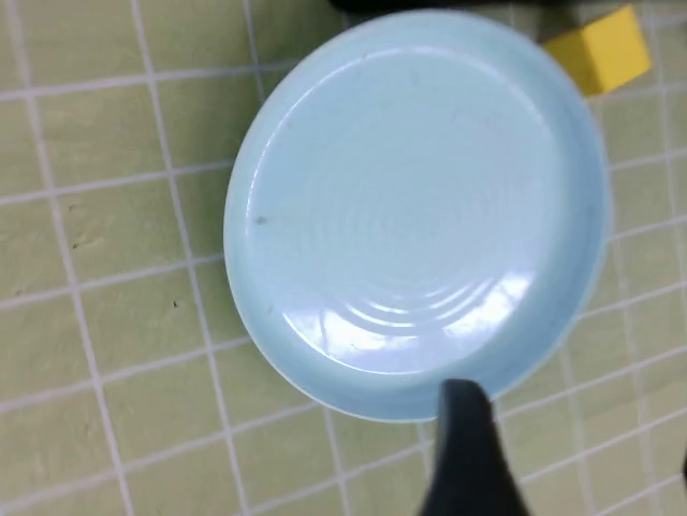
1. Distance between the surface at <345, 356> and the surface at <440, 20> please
~16.1 cm
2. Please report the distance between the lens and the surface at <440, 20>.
~29.3 cm
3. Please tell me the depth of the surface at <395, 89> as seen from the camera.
~31.0 cm
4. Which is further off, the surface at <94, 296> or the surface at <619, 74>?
The surface at <619, 74>
